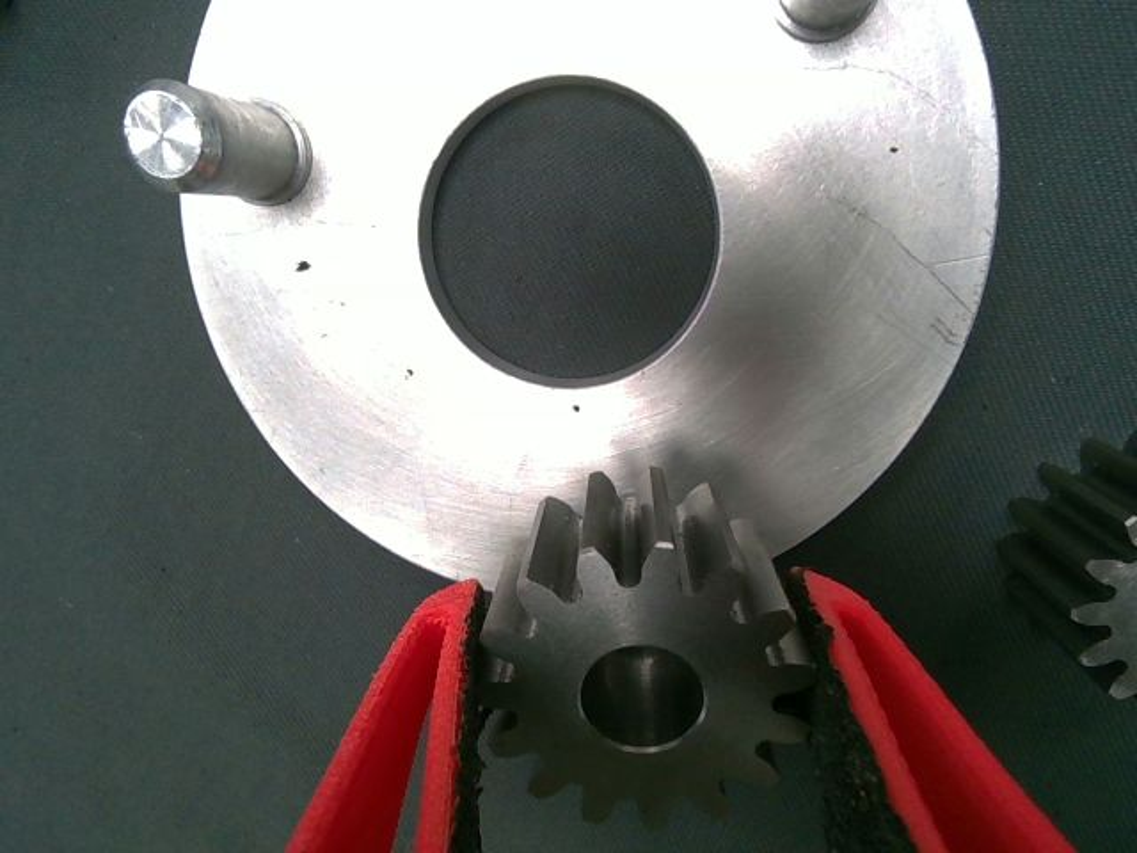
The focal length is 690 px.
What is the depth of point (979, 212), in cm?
10.8
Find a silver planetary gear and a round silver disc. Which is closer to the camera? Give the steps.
Silver planetary gear: pixel (638, 685), depth ≈ 9.0 cm
Round silver disc: pixel (835, 374), depth ≈ 11.6 cm
Comparison: 9.0 < 11.6
Closer to the camera: silver planetary gear
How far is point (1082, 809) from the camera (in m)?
0.144
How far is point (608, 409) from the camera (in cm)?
12.2
